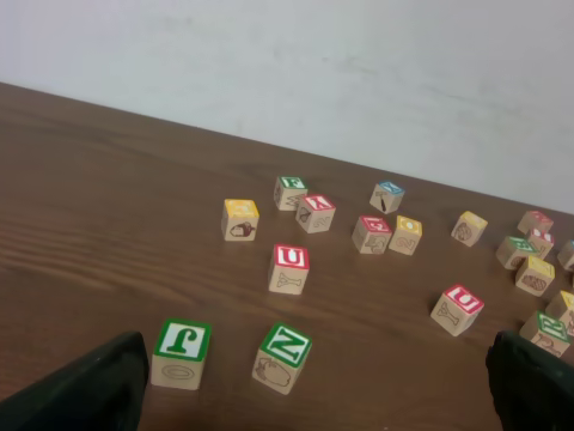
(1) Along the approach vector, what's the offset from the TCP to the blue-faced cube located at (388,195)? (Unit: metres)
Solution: 0.394 m
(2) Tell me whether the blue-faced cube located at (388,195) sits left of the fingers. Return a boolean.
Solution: false
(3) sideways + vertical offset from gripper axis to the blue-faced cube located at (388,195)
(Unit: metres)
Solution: right 0.094 m; down 0.126 m
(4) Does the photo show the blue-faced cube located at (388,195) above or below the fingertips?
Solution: above
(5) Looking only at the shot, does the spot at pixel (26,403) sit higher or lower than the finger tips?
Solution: lower
